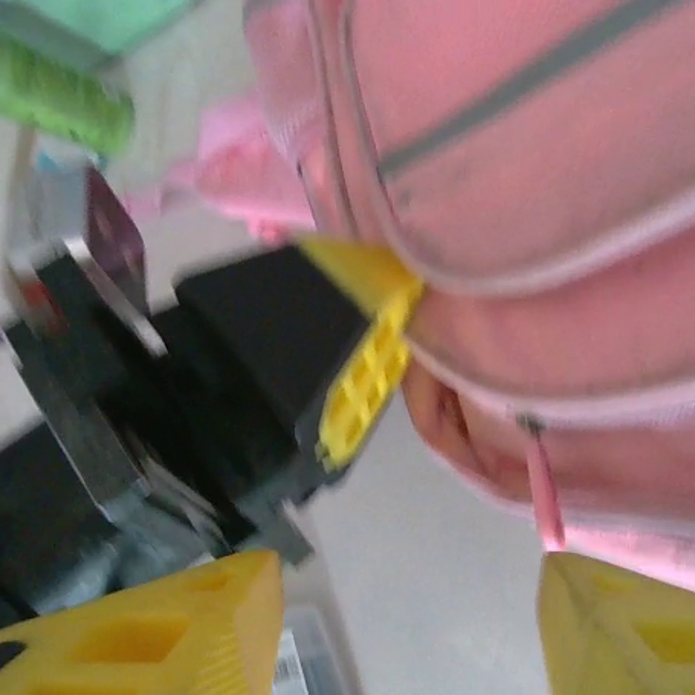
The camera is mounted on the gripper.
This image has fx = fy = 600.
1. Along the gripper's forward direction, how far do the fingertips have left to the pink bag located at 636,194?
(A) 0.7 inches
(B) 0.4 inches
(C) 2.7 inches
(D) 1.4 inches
C
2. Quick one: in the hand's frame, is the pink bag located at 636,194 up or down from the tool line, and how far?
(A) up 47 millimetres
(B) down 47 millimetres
A
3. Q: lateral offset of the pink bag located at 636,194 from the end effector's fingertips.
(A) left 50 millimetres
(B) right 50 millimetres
B
